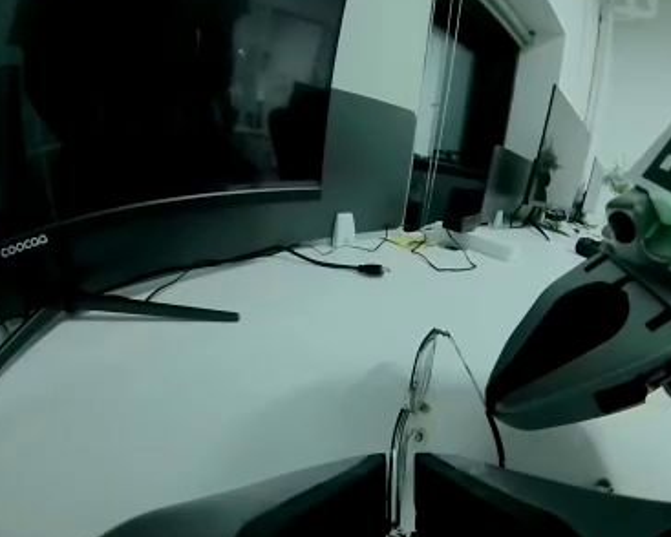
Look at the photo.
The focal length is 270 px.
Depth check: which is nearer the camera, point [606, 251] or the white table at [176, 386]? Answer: point [606, 251]
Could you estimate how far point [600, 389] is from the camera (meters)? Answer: 0.074
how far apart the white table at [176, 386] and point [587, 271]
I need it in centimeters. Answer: 30.4
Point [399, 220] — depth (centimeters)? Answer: 60.8
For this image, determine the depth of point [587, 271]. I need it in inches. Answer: 5.0
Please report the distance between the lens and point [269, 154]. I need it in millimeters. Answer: 308
